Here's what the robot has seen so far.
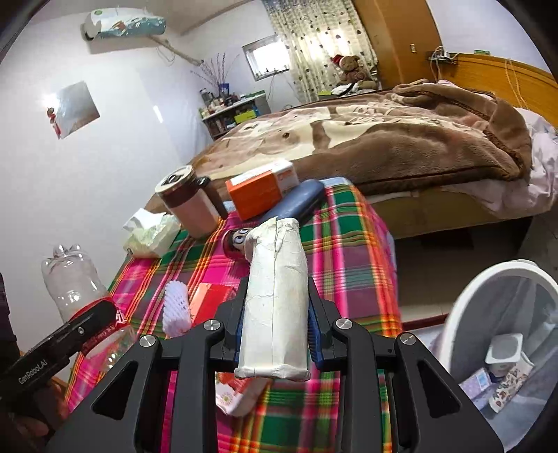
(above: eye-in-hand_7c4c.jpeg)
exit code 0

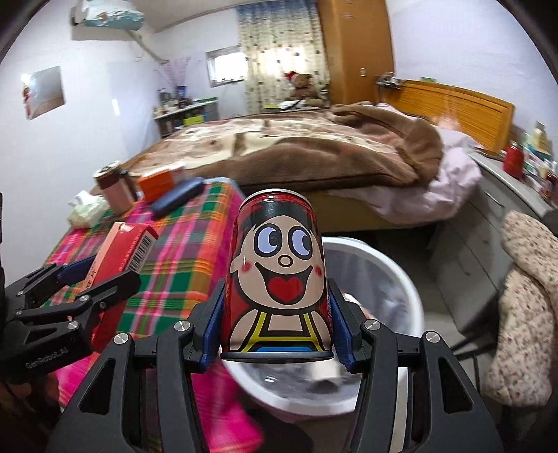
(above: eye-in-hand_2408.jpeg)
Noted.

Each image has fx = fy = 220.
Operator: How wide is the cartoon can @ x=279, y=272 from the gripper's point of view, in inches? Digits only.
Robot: 1.8
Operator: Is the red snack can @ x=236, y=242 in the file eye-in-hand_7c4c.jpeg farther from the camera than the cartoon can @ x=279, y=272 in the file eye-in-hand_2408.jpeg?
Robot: yes
